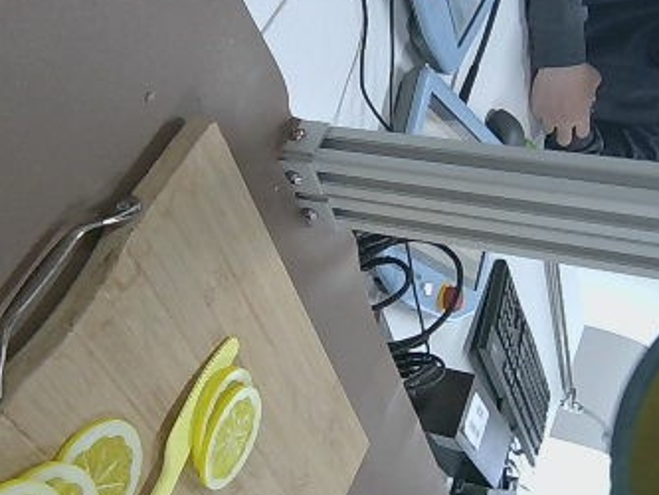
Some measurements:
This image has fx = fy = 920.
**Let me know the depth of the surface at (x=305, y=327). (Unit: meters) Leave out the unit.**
0.581

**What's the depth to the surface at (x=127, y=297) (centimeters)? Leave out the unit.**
42.9

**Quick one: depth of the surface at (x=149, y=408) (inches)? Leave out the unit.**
17.9

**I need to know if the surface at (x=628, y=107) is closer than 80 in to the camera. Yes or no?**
yes

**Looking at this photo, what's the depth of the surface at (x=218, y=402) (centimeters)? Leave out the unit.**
49.1

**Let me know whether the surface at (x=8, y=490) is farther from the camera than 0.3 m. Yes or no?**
yes

